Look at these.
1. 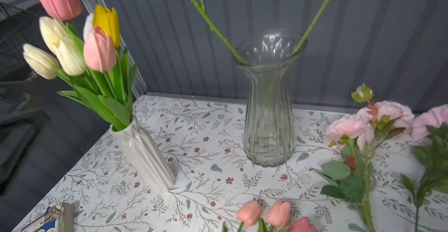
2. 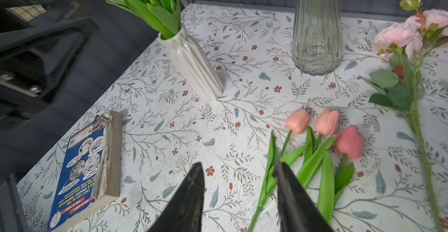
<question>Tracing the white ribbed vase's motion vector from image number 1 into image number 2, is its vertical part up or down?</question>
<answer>up</answer>
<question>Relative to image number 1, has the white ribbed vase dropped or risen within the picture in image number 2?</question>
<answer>risen</answer>
